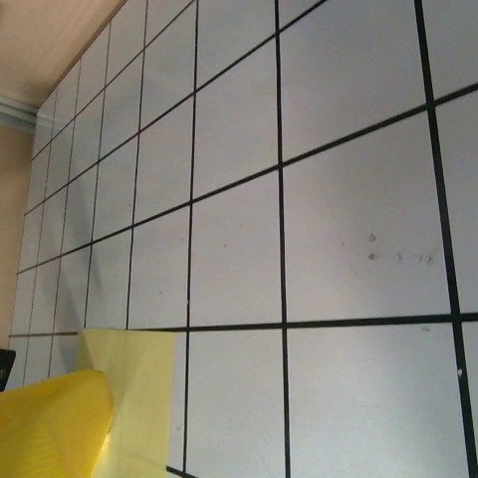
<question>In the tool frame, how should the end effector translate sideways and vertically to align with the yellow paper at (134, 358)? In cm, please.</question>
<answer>left 14.1, then down 17.1</answer>
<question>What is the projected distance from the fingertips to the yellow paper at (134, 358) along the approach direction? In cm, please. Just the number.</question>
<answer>19.3</answer>
